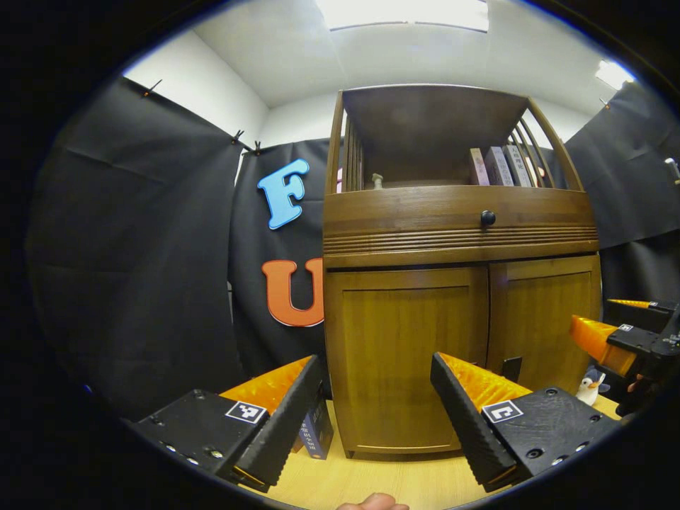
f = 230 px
Between point column 420, row 370 and point column 353, row 89, the object deeper in the scene is point column 353, row 89.
Point column 561, row 237 is at a depth of 25.5 cm.
Looking through the camera, point column 380, row 246 is about 34.2 cm away.
